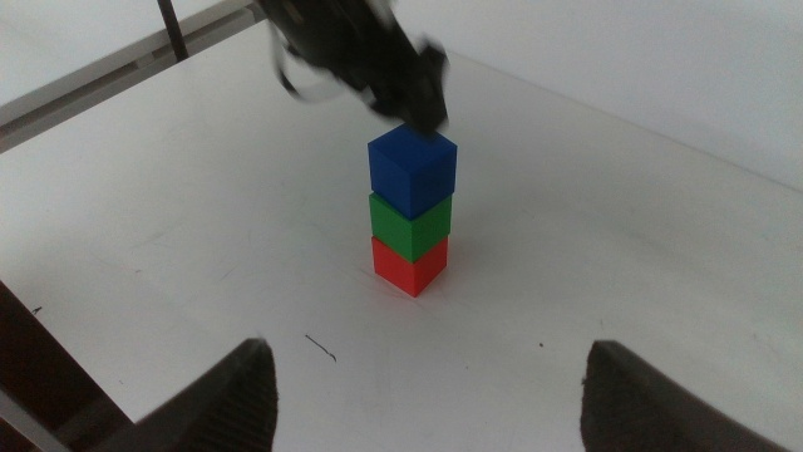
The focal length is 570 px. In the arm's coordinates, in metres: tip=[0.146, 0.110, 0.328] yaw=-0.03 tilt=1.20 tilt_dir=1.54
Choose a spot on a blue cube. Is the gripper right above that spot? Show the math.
Blue cube: at (412, 170)
Spot straight below the gripper: below the picture
Gap right in the picture ≈ 0.000 m
Gap up in the picture ≈ 0.265 m
Picture right, in the arm's axes = (cos(yaw), sin(yaw)) = (cos(-0.03), sin(-0.03)) = (1.000, -0.030)
Picture up, in the arm's axes = (-sin(yaw), cos(yaw)) = (0.030, 1.000)
Move = gap right × picture right + gap up × picture up = 0.000 × (1.000, -0.030) + 0.265 × (0.030, 1.000) = (0.008, 0.265) m
Target = tip + move = (0.146, 0.110) + (0.008, 0.265) = (0.154, 0.375) m
Distance to move = √(0.008² + 0.265²) = 0.265 m
Lined up (within 0.02 m)? 0.265 ≥ 0.02, so no
